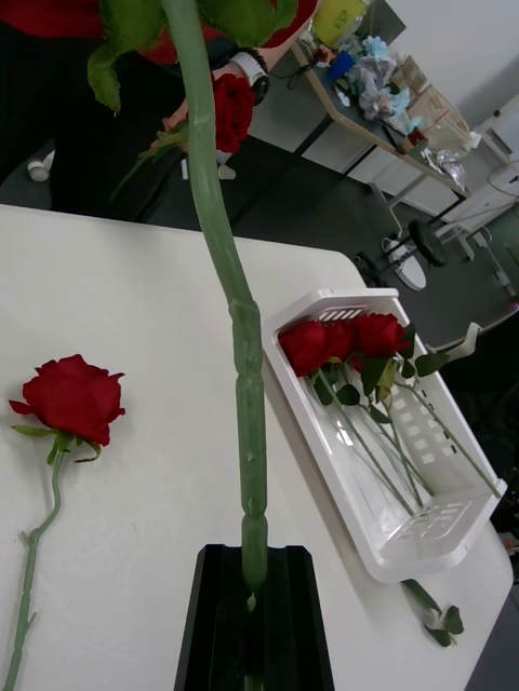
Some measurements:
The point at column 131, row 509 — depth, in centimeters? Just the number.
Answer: 39.4
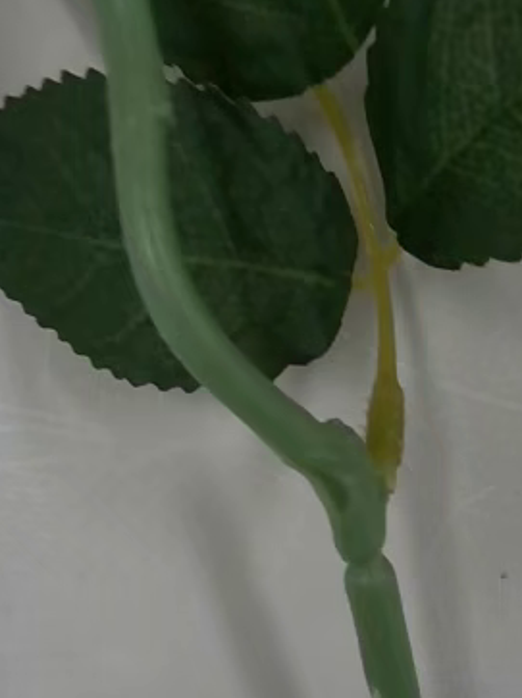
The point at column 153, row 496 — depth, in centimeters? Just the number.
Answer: 10.1
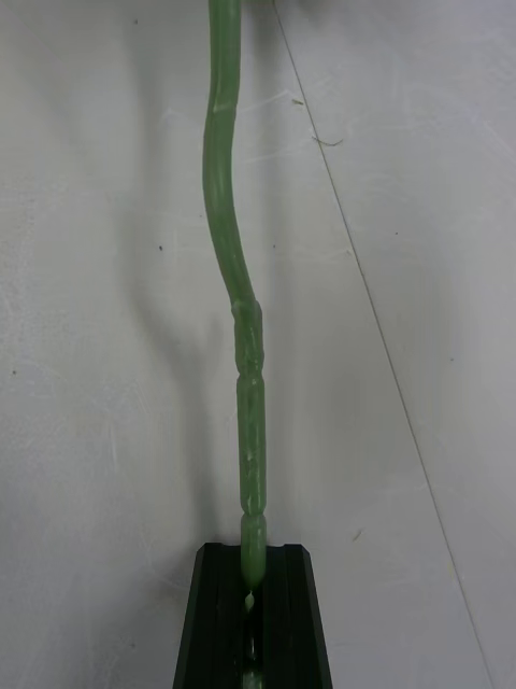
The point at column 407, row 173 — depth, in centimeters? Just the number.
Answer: 10.7
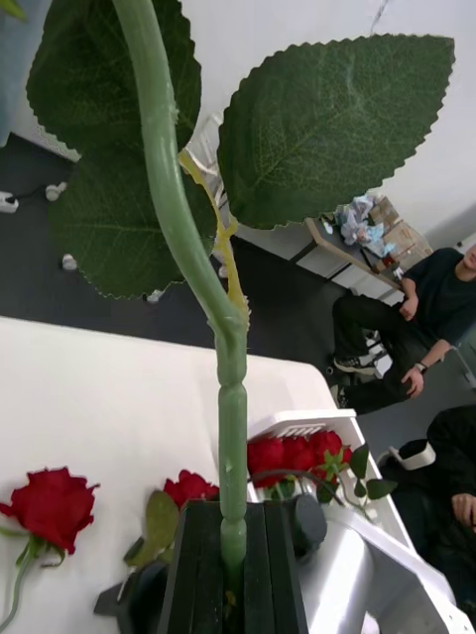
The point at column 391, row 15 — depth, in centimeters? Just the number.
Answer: 176.9
